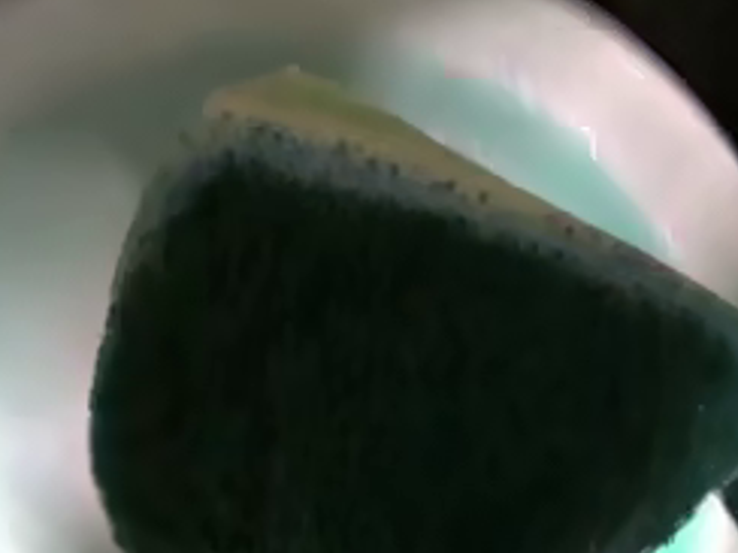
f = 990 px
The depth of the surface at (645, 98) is 160 millimeters.
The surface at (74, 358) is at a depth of 151 millimeters.
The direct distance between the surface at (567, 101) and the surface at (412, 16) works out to 29 millimeters.
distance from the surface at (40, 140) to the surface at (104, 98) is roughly 11 millimeters
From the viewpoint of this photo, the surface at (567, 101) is 165 millimeters away.
